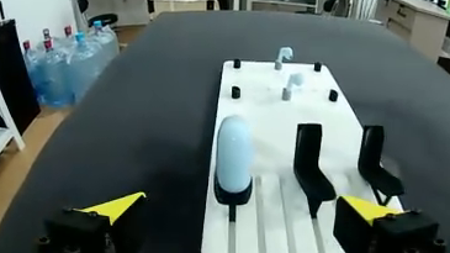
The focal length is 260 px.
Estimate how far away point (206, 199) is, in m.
0.192
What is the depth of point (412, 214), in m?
0.067
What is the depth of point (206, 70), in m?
0.377
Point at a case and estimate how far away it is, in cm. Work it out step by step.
Location: (234, 153)
Edge pixels: (231, 193), (236, 116)
Span in the image = sqrt((236 - 231)^2 + (193 - 116)^2) = 77 px
Physical span ≈ 5.1 cm
Distance = focal length * physical span / span in the image = 260 * 5.1 / 77 = 17.2 cm
